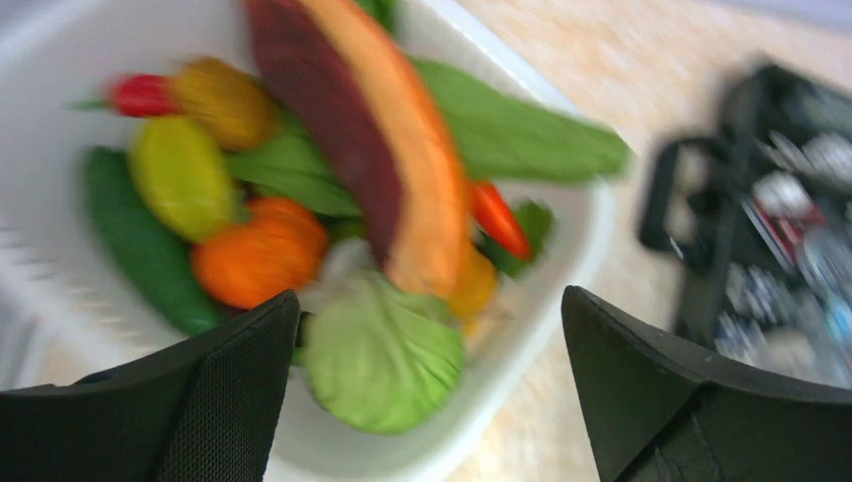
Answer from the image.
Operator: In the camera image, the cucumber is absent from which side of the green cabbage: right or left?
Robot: right
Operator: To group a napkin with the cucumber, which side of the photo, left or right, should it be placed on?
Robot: left
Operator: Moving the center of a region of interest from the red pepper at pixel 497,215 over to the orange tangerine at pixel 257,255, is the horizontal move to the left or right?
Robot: left
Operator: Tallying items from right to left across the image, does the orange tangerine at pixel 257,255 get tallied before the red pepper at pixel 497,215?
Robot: no
